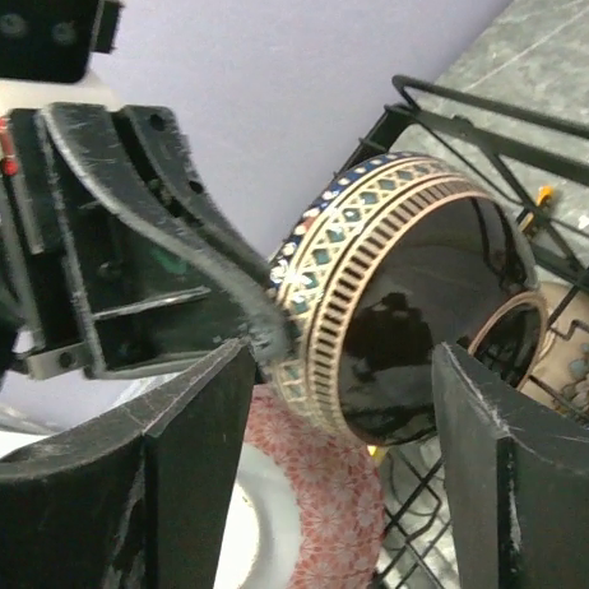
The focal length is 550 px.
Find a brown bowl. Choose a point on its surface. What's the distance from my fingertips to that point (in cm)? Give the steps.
Where the fingertips would meet: at (343, 350), depth ≈ 14.9 cm
Brown bowl: at (404, 263), depth ≈ 16.4 cm
Forward = object depth - fingertip depth = 16.4 - 14.9 = 1.5 cm
Right of the fingertips ≈ 1.8 cm
Down from the fingertips ≈ -2.4 cm
Straight-line distance = √(forward² + right² + down²) = √(1.5² + 1.8² + (-2.4)²) = 3.4 cm
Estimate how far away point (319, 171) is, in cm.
75.6
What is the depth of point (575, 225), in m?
0.49
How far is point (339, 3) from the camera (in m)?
0.64
